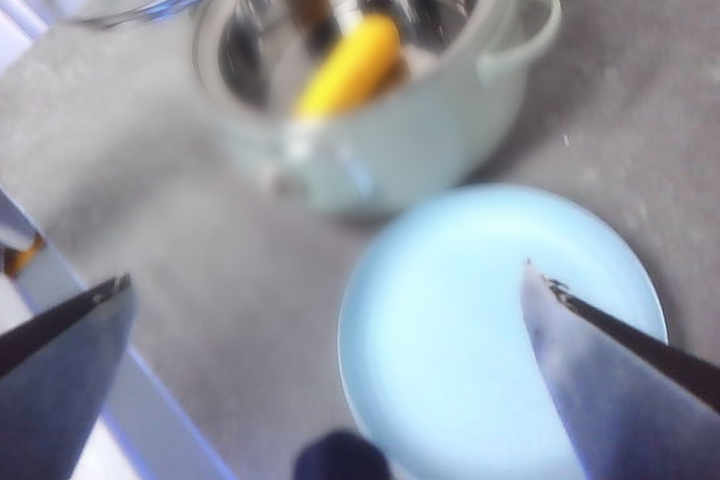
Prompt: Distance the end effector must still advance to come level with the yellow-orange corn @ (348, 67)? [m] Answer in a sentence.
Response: Ignoring sideways offset, the yellow-orange corn @ (348, 67) is ahead of the fingertips along the tool axis by 0.314 m.

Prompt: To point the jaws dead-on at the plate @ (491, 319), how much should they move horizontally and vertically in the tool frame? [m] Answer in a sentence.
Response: Centering the claw on the plate @ (491, 319) means moving it 0.106 m to the right and 0.150 m down.

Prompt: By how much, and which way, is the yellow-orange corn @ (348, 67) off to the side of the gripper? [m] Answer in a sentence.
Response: Taken left-right from the claw, the yellow-orange corn @ (348, 67) is located 0.013 m to the right.

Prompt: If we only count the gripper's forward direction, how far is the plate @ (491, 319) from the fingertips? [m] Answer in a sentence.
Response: The remaining forward travel before the fingers are even with the plate @ (491, 319) is 0.200 m.

